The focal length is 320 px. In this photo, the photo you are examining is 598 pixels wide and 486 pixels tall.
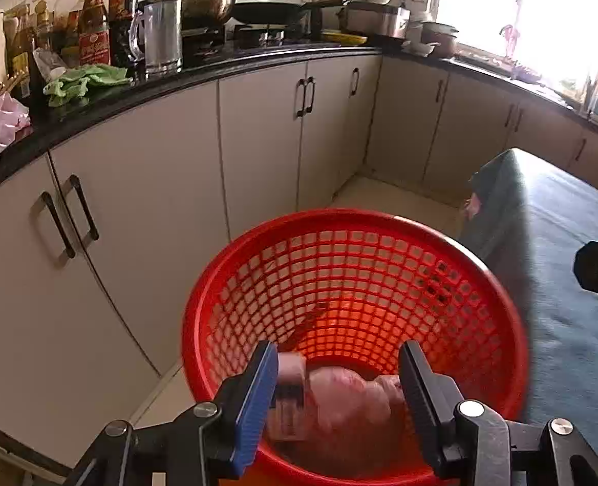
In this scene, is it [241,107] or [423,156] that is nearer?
[241,107]

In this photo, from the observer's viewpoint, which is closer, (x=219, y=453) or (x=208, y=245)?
(x=219, y=453)

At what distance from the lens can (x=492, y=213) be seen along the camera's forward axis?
40.6cm

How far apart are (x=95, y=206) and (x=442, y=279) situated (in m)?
0.542

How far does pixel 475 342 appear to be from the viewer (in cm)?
19.1

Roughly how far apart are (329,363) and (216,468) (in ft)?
0.935

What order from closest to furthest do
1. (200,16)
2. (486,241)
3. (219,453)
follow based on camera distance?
(219,453) < (486,241) < (200,16)

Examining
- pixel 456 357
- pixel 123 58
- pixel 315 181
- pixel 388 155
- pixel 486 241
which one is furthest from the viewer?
pixel 388 155

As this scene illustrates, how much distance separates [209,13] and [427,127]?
1218 millimetres

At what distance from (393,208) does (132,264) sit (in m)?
1.316

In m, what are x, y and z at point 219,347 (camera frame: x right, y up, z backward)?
(-0.052, -0.066, -0.191)

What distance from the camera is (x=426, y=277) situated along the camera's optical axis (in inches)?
9.31

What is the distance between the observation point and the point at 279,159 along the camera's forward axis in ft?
3.232

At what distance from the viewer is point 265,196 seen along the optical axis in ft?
3.285

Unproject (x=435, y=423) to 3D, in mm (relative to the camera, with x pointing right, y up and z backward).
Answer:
(35, -47, -66)

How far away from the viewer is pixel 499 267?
0.887 feet

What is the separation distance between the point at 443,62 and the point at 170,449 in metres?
1.698

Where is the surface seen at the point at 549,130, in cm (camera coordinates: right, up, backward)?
(119.1, 59.1, -110.4)

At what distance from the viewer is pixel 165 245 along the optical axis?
67.3 centimetres

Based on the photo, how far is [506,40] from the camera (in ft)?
4.027

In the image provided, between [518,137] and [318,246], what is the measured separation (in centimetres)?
152.6

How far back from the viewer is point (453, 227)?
148.2 cm
